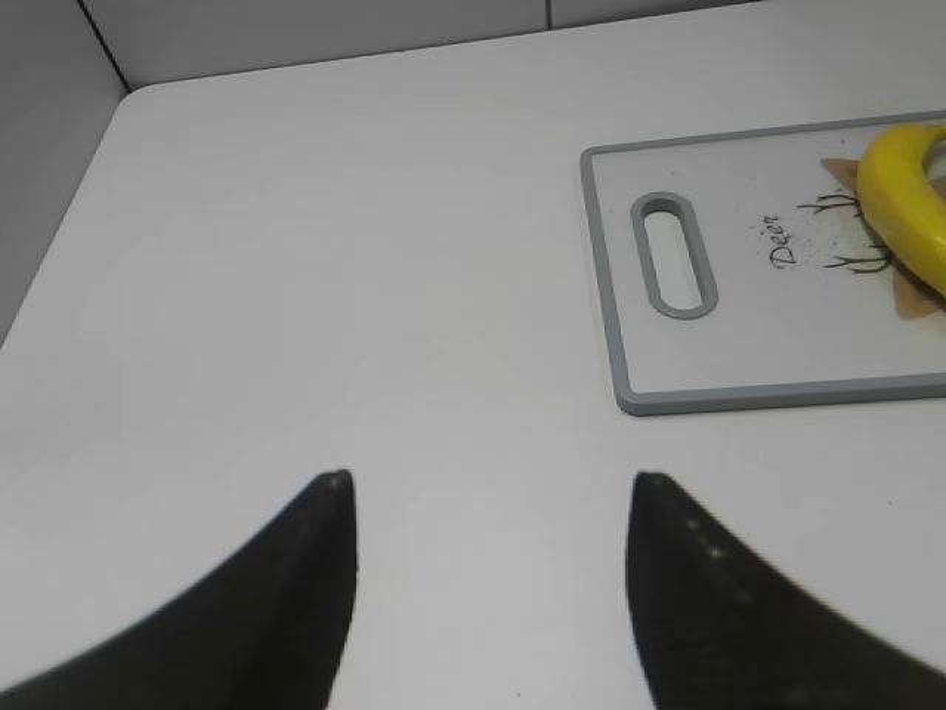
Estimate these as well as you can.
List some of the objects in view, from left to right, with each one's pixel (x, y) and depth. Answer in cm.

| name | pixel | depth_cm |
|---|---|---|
| white cutting board | [787, 326] | 41.3 |
| yellow banana | [897, 200] | 42.1 |

